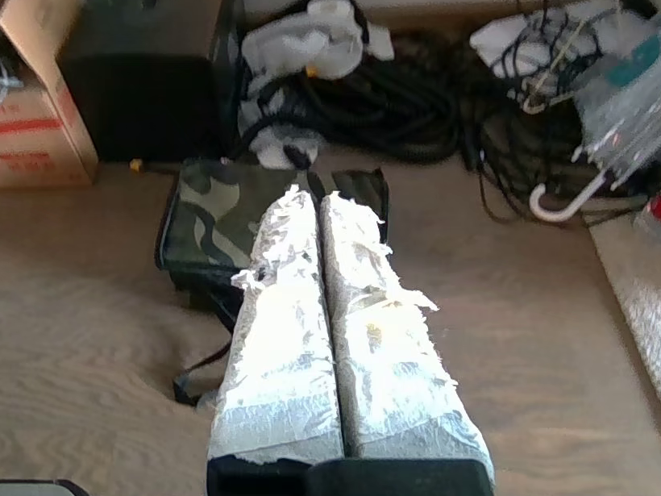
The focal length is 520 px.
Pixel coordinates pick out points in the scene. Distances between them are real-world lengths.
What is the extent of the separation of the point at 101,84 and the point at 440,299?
25.70 inches

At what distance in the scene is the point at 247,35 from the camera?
41.18 inches

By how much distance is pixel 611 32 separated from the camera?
1099 mm

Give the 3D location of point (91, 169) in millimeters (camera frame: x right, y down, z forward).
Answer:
(-456, -149, 942)

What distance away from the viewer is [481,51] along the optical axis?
3.596ft

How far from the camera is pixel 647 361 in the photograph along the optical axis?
799mm

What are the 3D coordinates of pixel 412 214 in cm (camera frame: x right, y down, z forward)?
(14.0, -5.8, 93.4)

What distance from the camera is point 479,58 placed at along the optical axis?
113.2 cm

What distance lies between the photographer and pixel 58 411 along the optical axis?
71.9 centimetres

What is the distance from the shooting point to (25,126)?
0.810 meters

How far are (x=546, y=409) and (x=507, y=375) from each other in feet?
0.211

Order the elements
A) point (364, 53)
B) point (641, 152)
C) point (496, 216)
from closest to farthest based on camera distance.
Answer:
point (641, 152)
point (496, 216)
point (364, 53)

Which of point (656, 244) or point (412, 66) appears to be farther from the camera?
point (412, 66)

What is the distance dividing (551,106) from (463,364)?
554 mm

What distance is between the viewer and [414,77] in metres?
1.082

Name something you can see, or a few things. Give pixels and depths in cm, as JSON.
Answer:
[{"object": "camouflage bag", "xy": [213, 216], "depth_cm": 70.6}]

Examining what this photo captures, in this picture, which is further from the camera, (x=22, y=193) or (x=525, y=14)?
(x=525, y=14)

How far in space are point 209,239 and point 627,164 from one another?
61.3 cm
